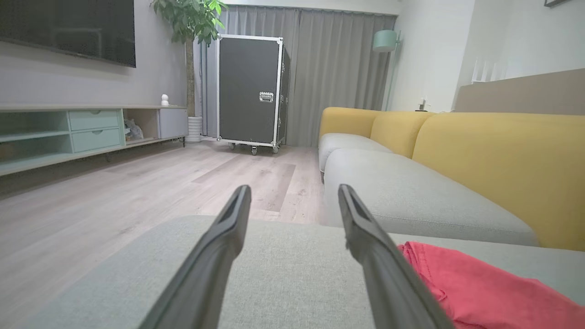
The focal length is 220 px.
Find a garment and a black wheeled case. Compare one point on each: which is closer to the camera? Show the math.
Garment: at (480, 288), depth ≈ 23.3 cm
Black wheeled case: at (248, 88), depth ≈ 249.1 cm
Depths: 23.3 < 249.1
Answer: garment
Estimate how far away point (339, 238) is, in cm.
41.4
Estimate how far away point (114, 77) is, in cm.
206.7
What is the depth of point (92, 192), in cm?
133.9
